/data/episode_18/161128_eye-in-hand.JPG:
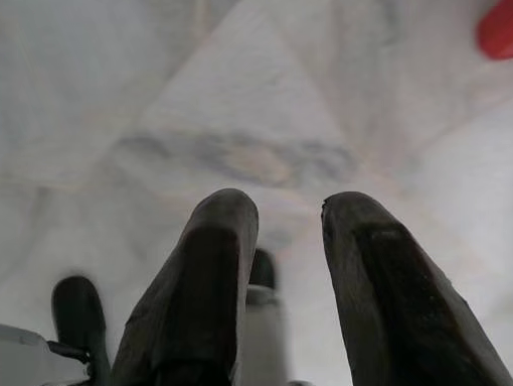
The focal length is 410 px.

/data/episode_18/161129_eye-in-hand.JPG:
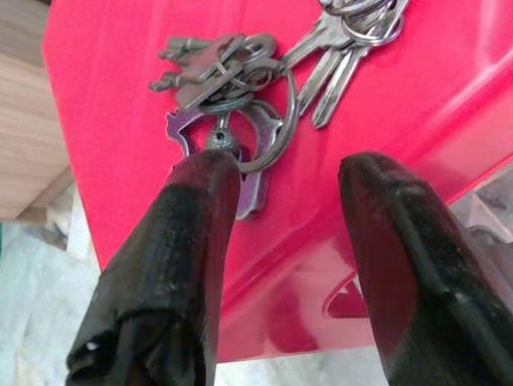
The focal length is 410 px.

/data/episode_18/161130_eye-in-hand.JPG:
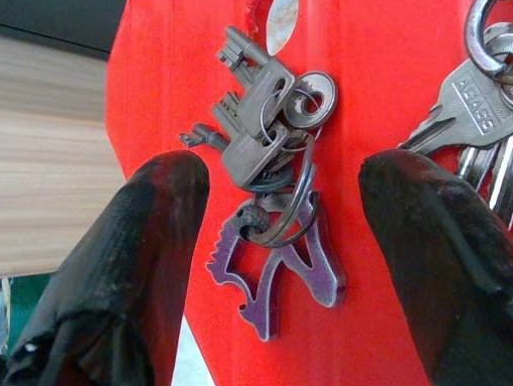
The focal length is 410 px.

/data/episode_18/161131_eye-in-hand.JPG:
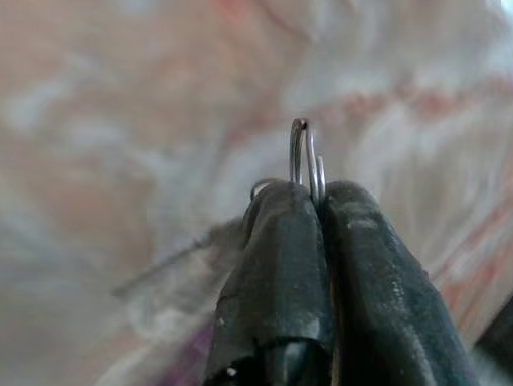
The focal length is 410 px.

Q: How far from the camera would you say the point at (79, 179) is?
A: 13.7 centimetres
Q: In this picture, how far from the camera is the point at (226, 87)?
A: 15.2 centimetres
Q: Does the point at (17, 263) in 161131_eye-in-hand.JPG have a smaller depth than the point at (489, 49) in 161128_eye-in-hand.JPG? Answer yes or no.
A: yes
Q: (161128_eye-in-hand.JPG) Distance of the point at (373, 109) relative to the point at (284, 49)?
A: 17.3 centimetres
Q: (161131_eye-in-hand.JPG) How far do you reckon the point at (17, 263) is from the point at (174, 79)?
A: 8.2 centimetres
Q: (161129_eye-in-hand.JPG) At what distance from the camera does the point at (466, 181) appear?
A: 13.7 centimetres
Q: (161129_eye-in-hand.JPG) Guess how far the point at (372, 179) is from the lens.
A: 8.8 centimetres
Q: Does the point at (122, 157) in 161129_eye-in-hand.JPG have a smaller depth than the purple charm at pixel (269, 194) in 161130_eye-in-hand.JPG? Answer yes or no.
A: no
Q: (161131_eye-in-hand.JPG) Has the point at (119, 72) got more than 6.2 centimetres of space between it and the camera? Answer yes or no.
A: yes
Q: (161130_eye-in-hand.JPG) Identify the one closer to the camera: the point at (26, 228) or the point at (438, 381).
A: the point at (438, 381)
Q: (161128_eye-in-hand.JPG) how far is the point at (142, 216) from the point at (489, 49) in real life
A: 61.1 centimetres
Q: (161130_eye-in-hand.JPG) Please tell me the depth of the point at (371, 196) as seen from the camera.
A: 9.8 centimetres
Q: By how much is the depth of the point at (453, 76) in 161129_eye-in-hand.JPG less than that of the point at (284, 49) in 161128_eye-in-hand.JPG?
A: 54.6 centimetres
